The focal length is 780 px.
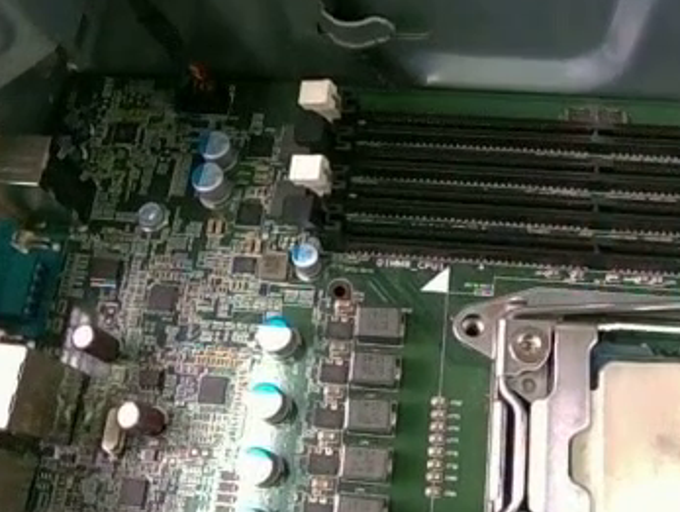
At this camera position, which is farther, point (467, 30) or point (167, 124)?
point (167, 124)

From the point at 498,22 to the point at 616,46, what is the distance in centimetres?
2.9

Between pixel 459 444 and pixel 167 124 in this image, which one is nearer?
pixel 459 444

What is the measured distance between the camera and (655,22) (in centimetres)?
16.8

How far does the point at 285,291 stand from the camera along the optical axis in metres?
0.189

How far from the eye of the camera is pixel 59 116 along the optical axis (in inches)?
8.37

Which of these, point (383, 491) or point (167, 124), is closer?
point (383, 491)

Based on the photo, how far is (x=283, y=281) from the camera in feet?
0.620

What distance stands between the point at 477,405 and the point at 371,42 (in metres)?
0.090

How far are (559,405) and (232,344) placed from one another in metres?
0.076

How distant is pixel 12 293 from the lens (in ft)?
0.615

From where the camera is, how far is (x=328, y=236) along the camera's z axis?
0.598ft

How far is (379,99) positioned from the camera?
0.668ft

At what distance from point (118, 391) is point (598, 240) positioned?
0.118 meters

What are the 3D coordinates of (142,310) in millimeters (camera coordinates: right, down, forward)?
(-48, 13, 192)

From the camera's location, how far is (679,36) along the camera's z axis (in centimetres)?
17.1

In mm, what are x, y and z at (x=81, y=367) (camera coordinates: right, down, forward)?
(-61, 26, 189)
